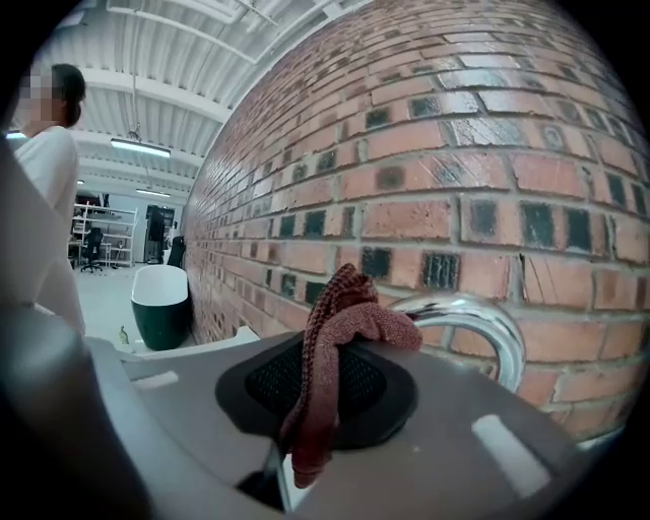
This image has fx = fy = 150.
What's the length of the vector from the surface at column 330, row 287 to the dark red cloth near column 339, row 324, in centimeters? ~2.2 cm
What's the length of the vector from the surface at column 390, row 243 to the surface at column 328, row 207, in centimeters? ~12.1 cm
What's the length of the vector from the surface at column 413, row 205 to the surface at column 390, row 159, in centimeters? ~7.9 cm
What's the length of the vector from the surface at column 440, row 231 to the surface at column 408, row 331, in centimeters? ~12.6 cm
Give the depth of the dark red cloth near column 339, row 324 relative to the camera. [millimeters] ~83 mm
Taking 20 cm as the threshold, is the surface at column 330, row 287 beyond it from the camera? no
